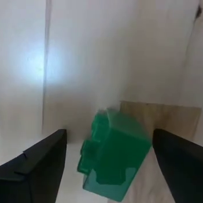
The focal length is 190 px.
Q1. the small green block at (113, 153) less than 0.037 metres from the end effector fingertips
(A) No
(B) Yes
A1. (B)

